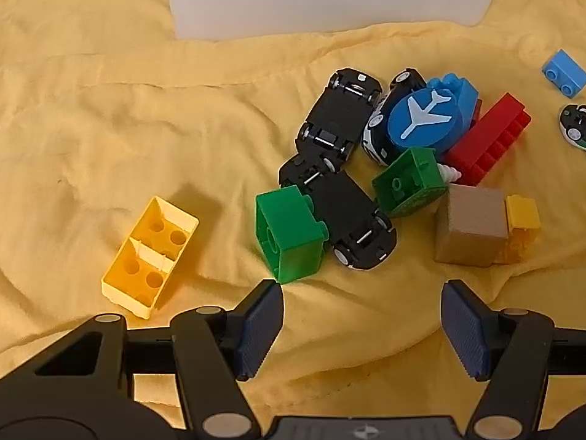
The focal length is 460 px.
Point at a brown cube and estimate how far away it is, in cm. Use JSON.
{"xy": [471, 234], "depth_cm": 20.6}
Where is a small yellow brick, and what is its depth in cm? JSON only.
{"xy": [523, 212], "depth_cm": 21.3}
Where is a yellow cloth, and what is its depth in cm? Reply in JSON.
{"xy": [24, 118], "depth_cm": 22.1}
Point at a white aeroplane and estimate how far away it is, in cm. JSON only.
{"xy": [423, 118], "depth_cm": 23.3}
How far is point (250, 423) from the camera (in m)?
0.061
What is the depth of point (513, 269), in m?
0.222
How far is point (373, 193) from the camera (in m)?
0.241
